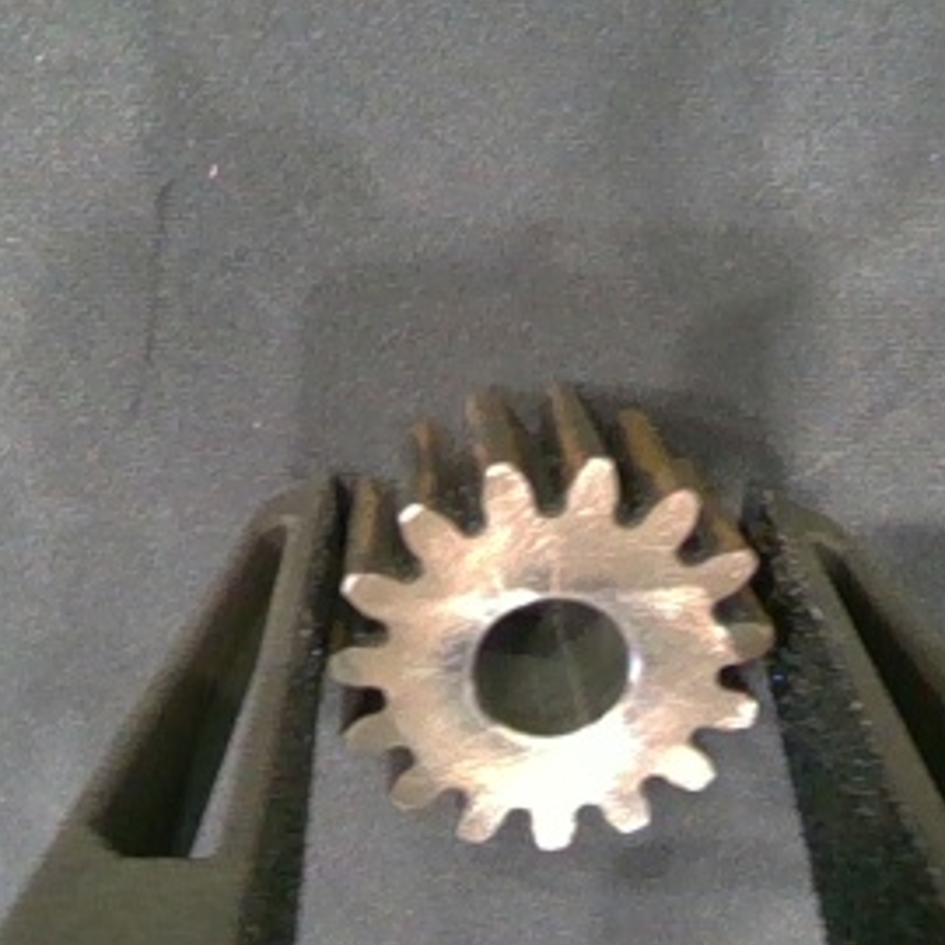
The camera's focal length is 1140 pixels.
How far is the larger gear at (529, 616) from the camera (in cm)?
11.3
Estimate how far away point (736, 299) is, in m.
0.120
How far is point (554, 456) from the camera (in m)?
0.119
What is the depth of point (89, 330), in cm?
11.8
